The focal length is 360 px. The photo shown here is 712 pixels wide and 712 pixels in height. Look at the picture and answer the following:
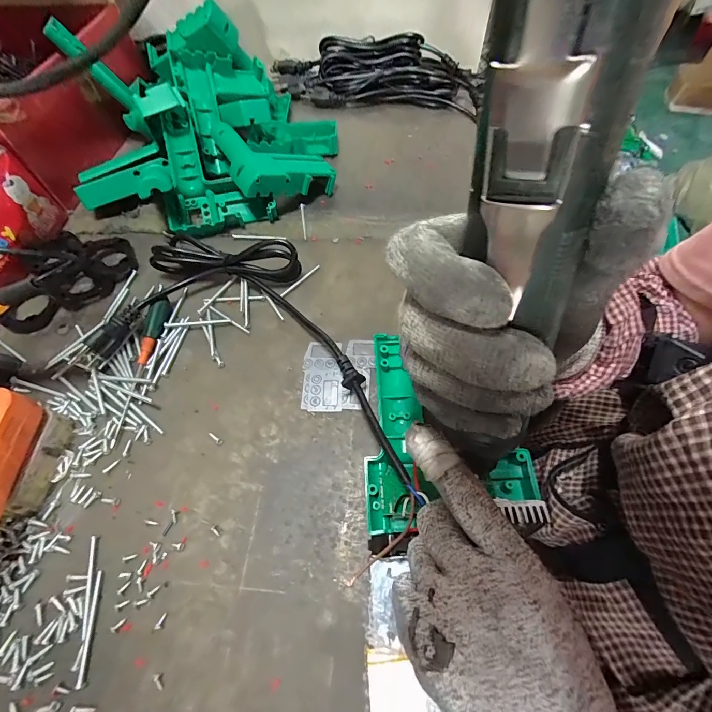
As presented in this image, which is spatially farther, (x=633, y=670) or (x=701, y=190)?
(x=701, y=190)

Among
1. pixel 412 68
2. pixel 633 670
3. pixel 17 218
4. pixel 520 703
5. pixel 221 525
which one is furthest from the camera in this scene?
pixel 412 68

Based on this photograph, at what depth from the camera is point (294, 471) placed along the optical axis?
0.282 metres

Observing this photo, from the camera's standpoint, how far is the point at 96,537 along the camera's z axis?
0.858ft

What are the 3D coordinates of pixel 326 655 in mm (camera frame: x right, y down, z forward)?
(-19, 187, 224)

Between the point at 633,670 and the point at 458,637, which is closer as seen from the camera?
the point at 458,637

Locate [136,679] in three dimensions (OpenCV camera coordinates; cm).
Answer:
(-13.5, 19.9, 22.1)

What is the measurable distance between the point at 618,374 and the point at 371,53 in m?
0.585

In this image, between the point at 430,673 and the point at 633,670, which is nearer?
the point at 430,673

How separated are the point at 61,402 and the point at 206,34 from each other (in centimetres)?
45.6

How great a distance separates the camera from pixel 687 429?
7.57 inches

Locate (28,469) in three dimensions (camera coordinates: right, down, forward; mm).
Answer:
(-238, 82, 261)

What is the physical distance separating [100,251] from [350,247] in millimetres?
273

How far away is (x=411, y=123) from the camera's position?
518 millimetres

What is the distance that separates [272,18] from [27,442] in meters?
0.655

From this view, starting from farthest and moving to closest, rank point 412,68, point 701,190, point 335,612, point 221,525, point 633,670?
1. point 701,190
2. point 412,68
3. point 633,670
4. point 221,525
5. point 335,612

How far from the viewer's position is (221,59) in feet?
1.526

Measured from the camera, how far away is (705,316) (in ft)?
0.893

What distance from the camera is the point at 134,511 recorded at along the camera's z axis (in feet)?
0.886

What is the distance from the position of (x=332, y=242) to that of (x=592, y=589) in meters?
0.432

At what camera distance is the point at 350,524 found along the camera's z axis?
26.2 cm

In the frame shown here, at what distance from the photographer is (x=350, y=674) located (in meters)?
0.218

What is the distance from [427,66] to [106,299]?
1.784ft
